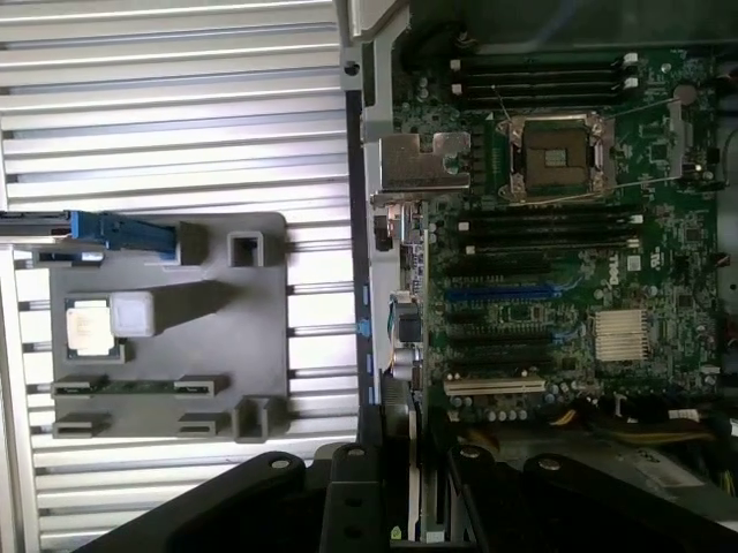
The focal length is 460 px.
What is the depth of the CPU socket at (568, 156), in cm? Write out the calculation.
Actual size: about 8.3 cm
Endpoints: (510, 159), (609, 155)
Size in the image = sqrt((609 - 510)^2 + (159 - 155)^2) = 99 px
Depth = focal length * actual size / size in the image = 460 * 8.3 / 99 = 38.6 cm
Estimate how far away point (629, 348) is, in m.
0.390
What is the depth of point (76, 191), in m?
0.422
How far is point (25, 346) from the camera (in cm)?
42.7
